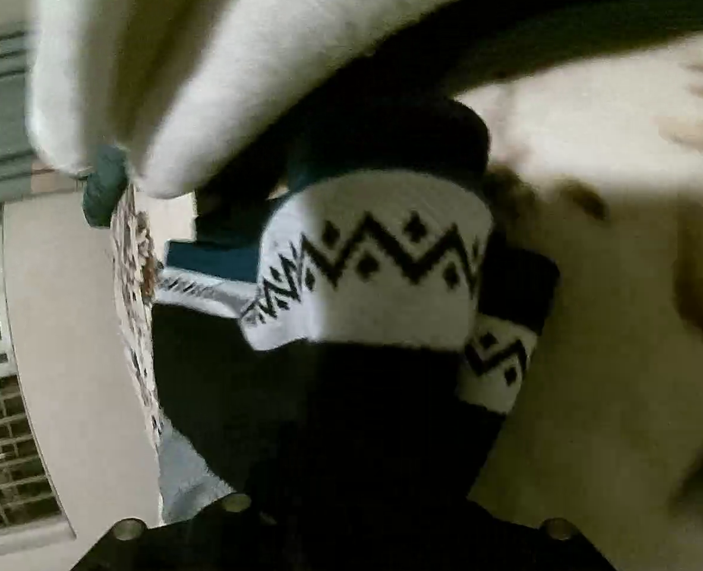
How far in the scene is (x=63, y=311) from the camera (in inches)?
42.54

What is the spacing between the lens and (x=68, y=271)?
43.04 inches

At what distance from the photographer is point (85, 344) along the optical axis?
1.12m

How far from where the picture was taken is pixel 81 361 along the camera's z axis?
110.8 cm

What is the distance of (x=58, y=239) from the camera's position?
1.07m

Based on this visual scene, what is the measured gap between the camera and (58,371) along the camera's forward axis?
3.456ft

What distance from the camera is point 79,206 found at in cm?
110.7

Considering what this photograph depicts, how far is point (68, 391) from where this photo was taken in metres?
1.07
